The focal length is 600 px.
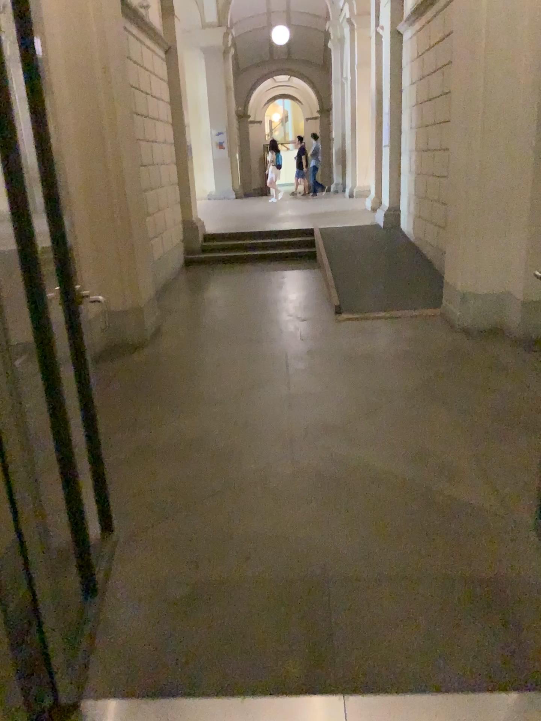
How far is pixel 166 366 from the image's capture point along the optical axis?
14.9 feet

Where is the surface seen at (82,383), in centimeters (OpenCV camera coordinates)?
(-65, 11, 209)

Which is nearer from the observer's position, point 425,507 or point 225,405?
point 425,507

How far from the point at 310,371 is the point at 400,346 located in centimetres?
84

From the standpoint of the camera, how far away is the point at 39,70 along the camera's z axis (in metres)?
1.92

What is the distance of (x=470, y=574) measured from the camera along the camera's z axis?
2.15 meters

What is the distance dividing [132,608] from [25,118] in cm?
162

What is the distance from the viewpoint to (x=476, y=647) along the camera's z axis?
1833 mm

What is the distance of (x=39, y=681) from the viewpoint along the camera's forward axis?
5.61 ft

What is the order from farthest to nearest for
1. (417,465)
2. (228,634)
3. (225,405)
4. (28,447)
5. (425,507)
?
(225,405) > (417,465) > (425,507) > (228,634) > (28,447)

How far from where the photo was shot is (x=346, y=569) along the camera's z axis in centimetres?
221

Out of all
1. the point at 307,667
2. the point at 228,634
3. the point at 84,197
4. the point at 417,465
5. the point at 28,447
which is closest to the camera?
the point at 28,447

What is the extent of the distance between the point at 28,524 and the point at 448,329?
404 centimetres

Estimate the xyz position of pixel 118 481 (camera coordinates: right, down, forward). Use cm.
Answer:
(-74, 63, 292)

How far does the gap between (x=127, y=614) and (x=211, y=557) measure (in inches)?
15.0

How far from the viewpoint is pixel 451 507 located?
8.38 ft

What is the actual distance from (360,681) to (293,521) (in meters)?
0.85

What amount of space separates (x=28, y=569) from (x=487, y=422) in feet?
8.30

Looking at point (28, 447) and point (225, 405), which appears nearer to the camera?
point (28, 447)

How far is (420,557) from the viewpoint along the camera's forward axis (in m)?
2.25

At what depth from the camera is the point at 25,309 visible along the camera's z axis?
61.9 inches

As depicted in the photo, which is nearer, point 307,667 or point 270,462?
point 307,667

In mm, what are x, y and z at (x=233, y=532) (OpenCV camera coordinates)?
(-146, 741, 2471)
